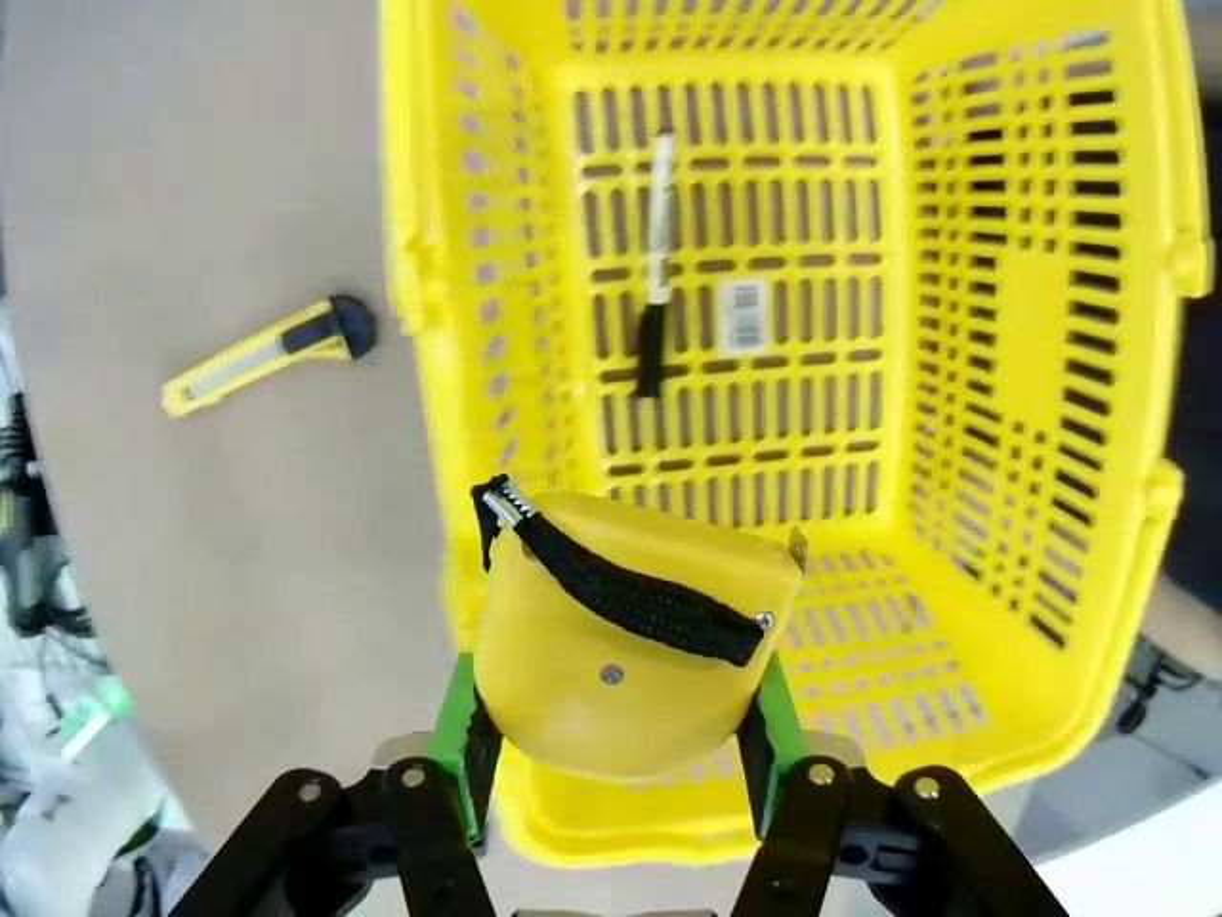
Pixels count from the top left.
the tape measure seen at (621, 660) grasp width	52 mm.
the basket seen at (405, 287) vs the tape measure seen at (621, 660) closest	The tape measure.
